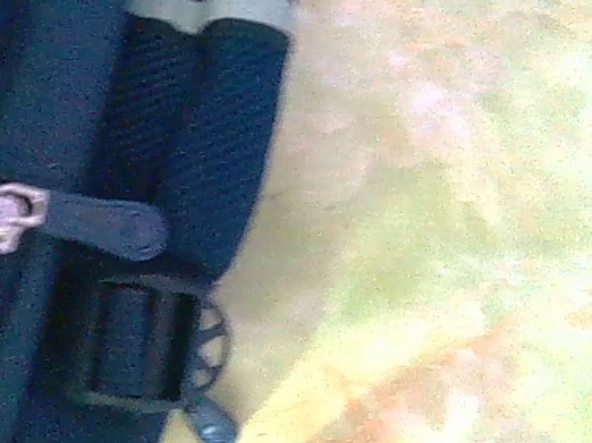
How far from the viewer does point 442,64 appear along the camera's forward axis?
0.244m

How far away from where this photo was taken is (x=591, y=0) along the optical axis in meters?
0.260

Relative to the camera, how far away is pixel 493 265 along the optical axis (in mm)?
224

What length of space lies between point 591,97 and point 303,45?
11.4 cm

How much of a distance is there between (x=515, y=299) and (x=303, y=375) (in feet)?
0.263

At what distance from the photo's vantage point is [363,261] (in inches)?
8.59

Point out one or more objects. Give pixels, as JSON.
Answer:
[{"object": "black strap buckle", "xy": [136, 344]}]

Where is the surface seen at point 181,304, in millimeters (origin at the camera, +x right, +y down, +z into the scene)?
(-25, 18, 133)

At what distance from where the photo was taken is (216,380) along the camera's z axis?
0.651 feet

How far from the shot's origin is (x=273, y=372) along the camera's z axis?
0.204 m

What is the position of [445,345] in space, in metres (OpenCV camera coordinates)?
(0.051, 0.043, 0.214)

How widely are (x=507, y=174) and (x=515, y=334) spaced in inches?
2.32

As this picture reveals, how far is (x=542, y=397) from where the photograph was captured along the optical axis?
21.4cm

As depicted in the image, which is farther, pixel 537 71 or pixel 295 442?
pixel 537 71

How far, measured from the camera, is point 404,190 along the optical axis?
0.746ft

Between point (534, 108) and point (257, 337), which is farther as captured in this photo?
point (534, 108)

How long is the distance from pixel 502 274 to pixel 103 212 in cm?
15.4
